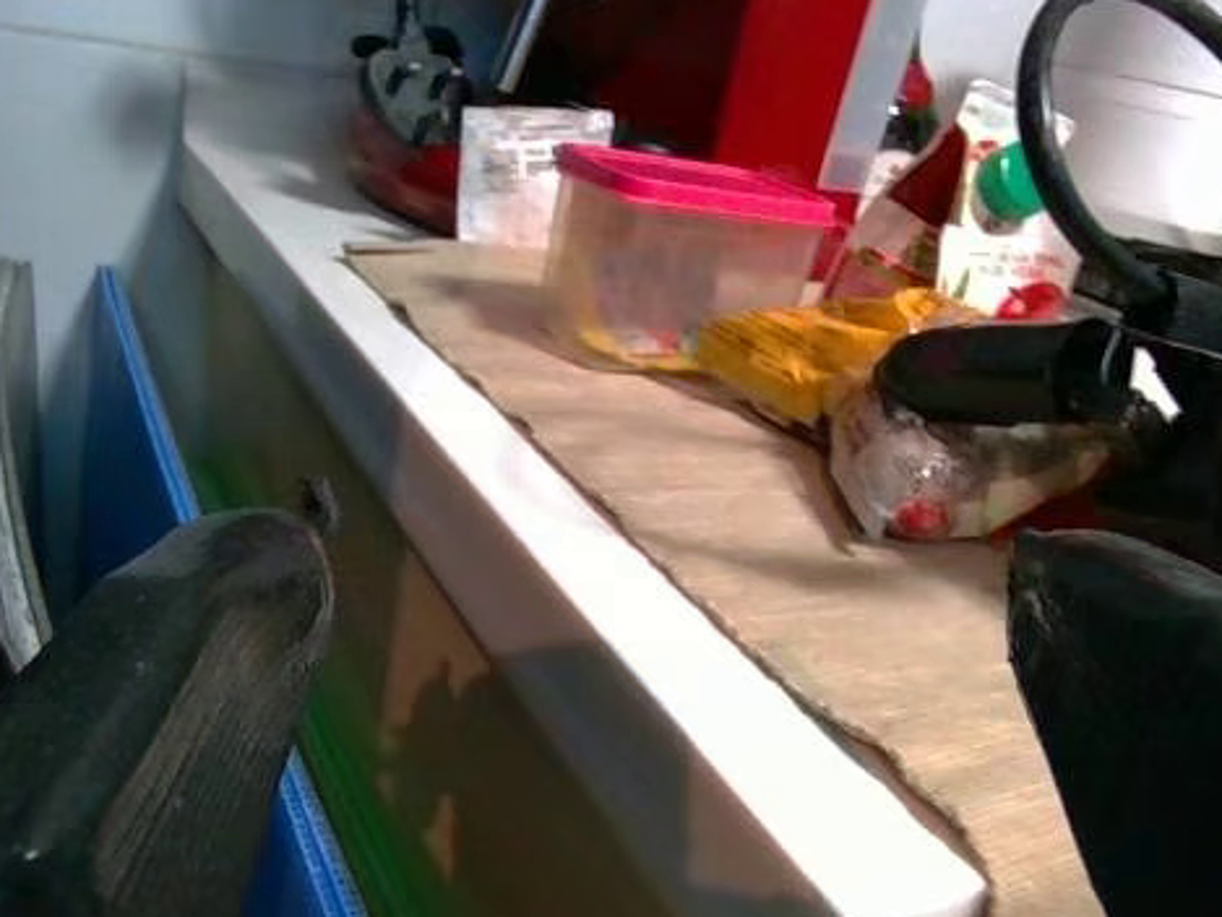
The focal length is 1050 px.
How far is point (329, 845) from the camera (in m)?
0.256
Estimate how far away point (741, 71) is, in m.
0.493
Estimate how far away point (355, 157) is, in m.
0.533
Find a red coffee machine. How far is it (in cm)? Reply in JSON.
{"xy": [772, 22], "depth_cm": 48.8}
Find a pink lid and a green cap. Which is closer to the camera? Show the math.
Pink lid: pixel (657, 191), depth: about 33.0 cm
Green cap: pixel (1004, 181), depth: about 37.5 cm
Comparison: 33.0 < 37.5
Closer: pink lid
